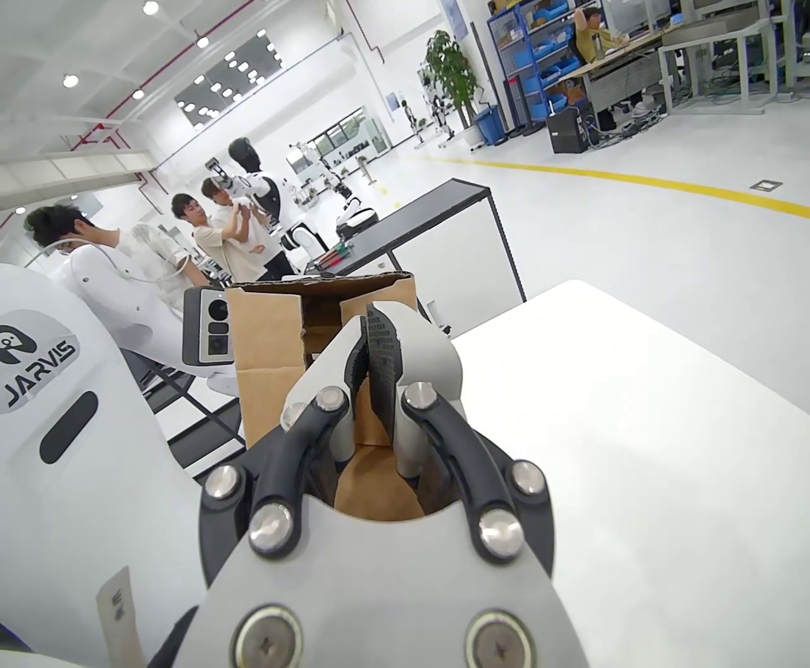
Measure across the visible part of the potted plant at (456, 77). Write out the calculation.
Actual span ≈ 107.8 cm
Edges: (433, 37), (472, 104)
Span in the image = √((472 − 433)² + (104 − 37)²) = 78 px
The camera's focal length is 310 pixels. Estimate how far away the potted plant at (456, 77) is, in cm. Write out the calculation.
Distance = focal length × actual span ÷ span in the image = 310 × 107.8 ÷ 78 = 428.4 cm
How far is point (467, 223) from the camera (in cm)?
100.2
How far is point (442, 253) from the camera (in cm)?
104.6
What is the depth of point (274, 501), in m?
0.062
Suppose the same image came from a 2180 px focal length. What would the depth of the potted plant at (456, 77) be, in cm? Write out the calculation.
Distance = focal length × actual span ÷ span in the image = 2180 × 107.8 ÷ 78 = 3012.9 cm
